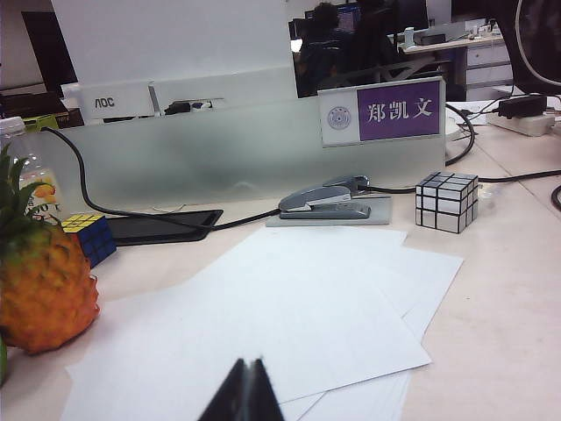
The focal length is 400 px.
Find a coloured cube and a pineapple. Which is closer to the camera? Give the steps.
Coloured cube: pixel (447, 195), depth ≈ 49.1 cm
Pineapple: pixel (47, 284), depth ≈ 37.6 cm
Depths: 37.6 < 49.1
Closer: pineapple
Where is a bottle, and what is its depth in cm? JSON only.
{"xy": [46, 205], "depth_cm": 66.4}
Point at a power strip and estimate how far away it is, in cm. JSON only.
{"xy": [538, 124], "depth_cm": 80.9}
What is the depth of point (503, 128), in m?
0.89
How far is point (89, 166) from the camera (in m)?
0.73
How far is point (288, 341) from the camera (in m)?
0.36
